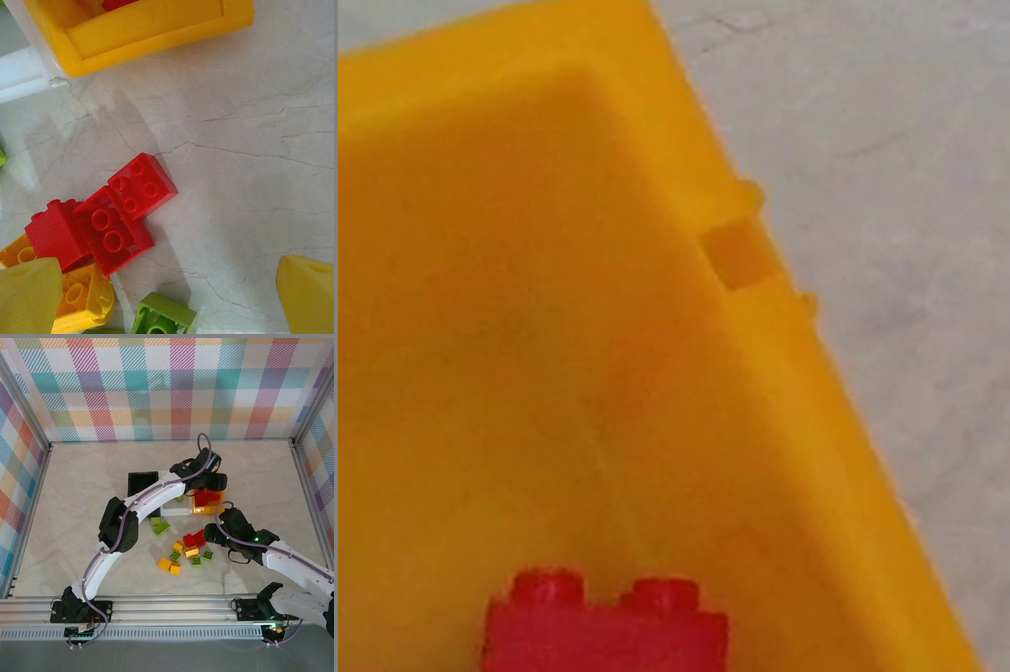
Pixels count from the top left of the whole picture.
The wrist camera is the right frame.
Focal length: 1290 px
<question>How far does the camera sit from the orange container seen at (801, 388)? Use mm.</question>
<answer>138 millimetres.</answer>
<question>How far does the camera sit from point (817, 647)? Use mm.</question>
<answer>148 millimetres.</answer>
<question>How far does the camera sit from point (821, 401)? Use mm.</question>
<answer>138 millimetres.</answer>
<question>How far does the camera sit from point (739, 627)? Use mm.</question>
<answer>175 millimetres.</answer>
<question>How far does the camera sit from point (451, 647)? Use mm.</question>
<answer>195 millimetres.</answer>
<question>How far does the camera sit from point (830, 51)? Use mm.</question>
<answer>242 millimetres.</answer>
